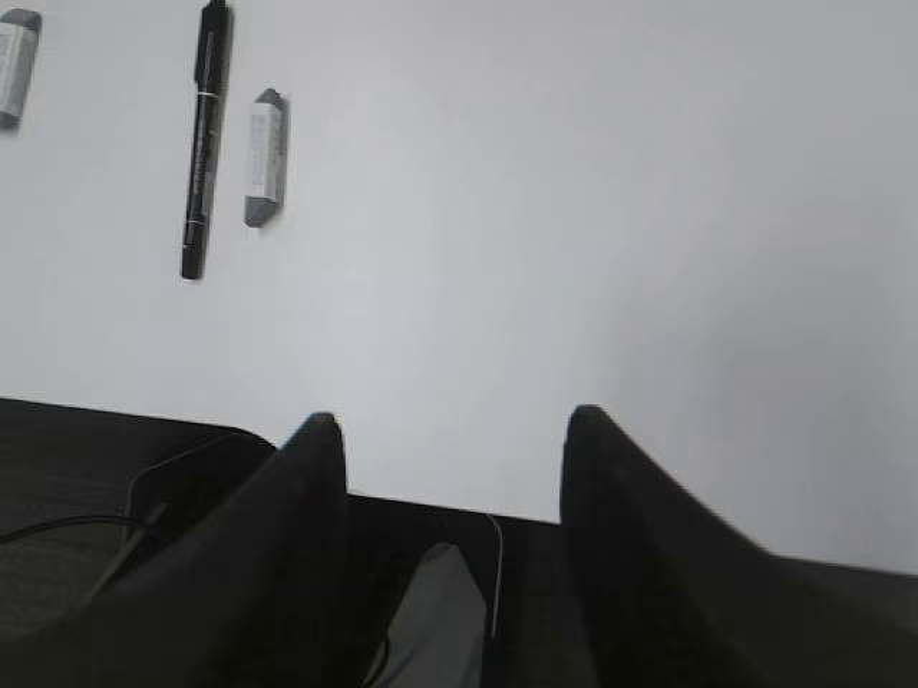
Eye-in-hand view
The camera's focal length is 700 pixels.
### up or down, end-effector frame, gripper line to the pen, how far
18 mm up relative to the gripper axis.

### The pen — left of the gripper or not? (Y/N)
Y

### How far is the eraser near <266, 164> from the end of the gripper fingers?
My estimate: 247 mm.

### Moving forward 100 mm along where it's aimed, does the hand stay short of the pen? (Y/N)
Y

